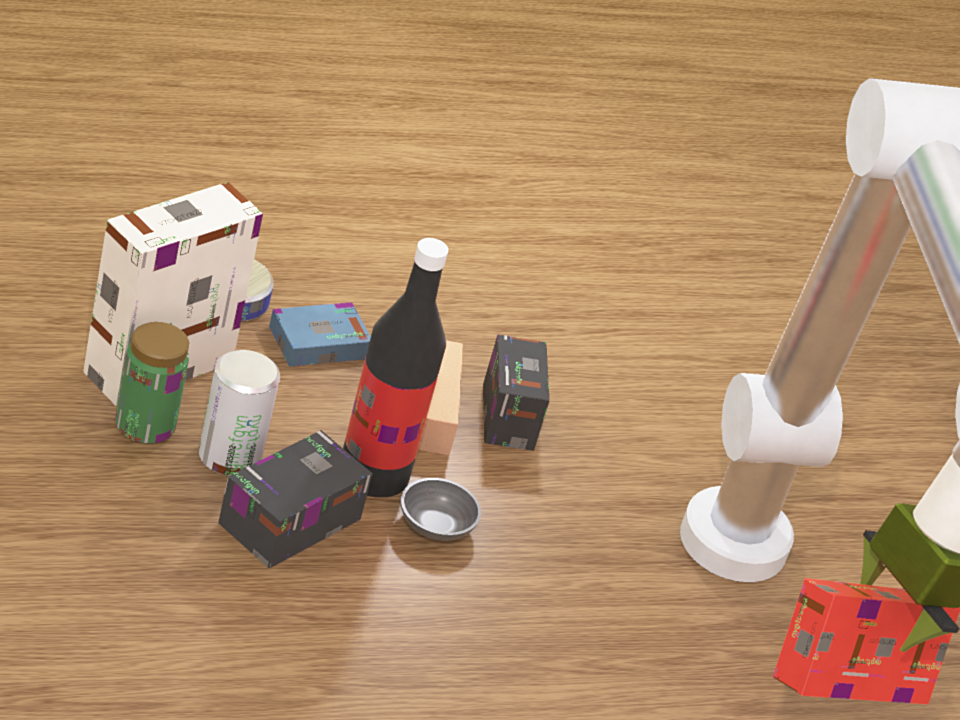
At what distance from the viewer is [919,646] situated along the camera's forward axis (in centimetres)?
231.1

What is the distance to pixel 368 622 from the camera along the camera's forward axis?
2467mm

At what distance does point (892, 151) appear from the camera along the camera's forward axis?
7.383 ft

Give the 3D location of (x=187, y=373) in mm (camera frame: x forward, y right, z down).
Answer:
(2677, -311, 14)

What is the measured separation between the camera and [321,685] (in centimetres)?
239.0

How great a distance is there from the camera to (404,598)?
98.58 inches

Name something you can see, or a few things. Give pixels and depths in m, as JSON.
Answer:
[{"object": "can", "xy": [238, 411], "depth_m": 2.523}, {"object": "box", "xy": [320, 334], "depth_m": 2.750}]

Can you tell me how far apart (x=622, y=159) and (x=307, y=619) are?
96.4 cm

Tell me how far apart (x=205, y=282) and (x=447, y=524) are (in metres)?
0.353

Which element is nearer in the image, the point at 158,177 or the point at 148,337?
the point at 148,337

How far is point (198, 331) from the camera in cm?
264.4

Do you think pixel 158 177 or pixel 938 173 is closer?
pixel 938 173

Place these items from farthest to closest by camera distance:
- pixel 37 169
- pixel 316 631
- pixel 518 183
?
pixel 518 183 > pixel 37 169 > pixel 316 631

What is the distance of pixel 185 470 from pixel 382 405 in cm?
21.9

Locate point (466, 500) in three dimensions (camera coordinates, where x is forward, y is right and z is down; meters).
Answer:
(2.608, -0.014, 0.146)

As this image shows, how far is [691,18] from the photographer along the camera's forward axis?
3503 millimetres

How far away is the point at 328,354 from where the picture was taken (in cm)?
274.8

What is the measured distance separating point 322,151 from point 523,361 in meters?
0.493
